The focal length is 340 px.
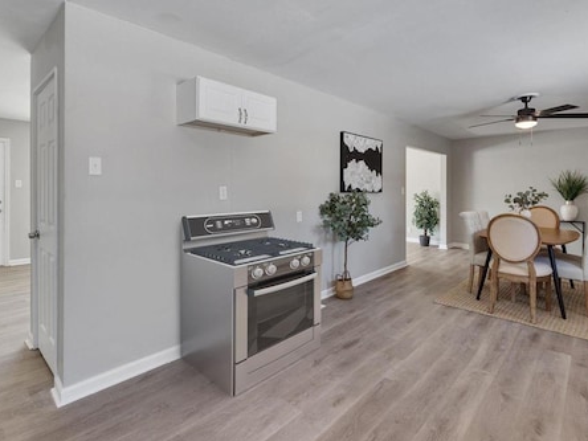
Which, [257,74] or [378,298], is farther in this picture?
[378,298]

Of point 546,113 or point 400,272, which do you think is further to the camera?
point 400,272

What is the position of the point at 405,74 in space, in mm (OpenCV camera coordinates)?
(1079, -1419, 3219)

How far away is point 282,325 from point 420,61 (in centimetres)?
245

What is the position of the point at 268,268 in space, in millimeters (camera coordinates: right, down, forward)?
(-173, 305, 2279)

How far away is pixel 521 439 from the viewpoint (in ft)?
6.03

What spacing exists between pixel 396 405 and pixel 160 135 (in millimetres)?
2335

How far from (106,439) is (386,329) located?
7.44ft

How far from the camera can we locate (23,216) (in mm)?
5394

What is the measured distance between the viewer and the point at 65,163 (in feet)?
6.55

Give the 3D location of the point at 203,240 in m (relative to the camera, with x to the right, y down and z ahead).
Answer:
(-0.71, 0.14, 2.68)

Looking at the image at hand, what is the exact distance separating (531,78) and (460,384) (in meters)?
2.92

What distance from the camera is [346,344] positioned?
2864mm

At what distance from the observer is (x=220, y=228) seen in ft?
9.02

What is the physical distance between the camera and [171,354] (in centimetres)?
258

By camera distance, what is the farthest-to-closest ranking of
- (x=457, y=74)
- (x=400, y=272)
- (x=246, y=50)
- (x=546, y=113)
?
(x=400, y=272)
(x=546, y=113)
(x=457, y=74)
(x=246, y=50)

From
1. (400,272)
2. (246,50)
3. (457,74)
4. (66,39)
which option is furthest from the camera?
(400,272)

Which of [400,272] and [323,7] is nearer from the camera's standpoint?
[323,7]

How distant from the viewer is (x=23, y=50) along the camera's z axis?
2.60 m

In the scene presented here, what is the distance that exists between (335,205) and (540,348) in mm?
2162

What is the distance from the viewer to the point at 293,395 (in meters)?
2.19

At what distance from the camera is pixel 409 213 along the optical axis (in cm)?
811

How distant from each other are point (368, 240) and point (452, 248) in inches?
138
